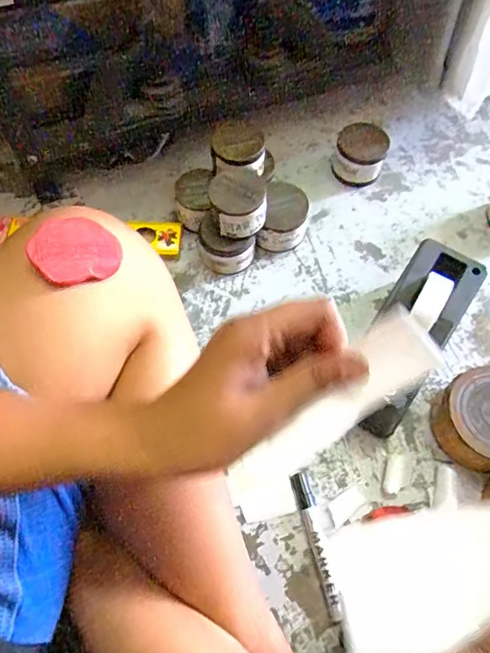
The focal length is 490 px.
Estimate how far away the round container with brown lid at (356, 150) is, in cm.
66.7
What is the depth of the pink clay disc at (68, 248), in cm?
33.6
